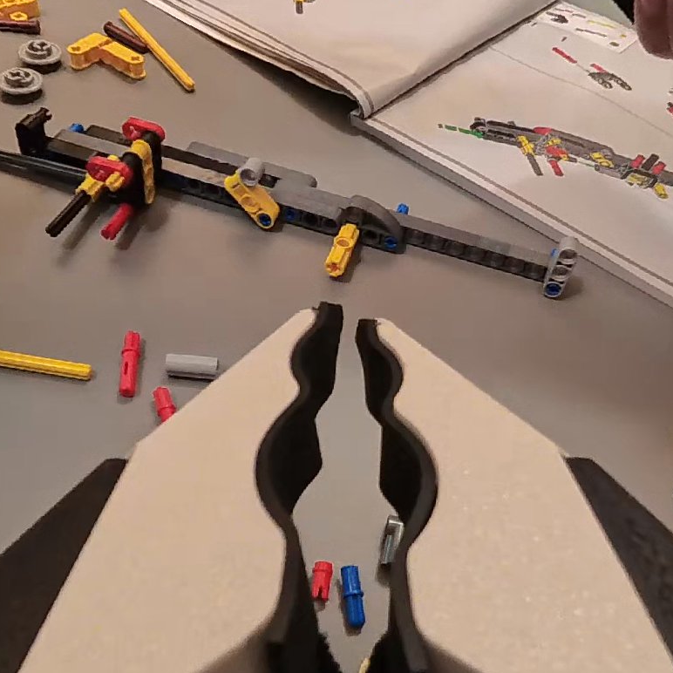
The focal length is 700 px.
[INFO] the surface at (238, 564)–the surface at (416, 7) distance (inches): 14.2
[INFO] range the surface at (175, 269) to the surface at (6, 599) (inches): 7.6
[INFO] range to the surface at (416, 7) (inches): 14.8
[INFO] the surface at (6, 599) depth value (inches): 2.9
[INFO] camera range to the surface at (238, 564) (inches): 3.1
[INFO] nearest to cam (the surface at (175, 269)|the surface at (290, 626)): surface at (290, 626)
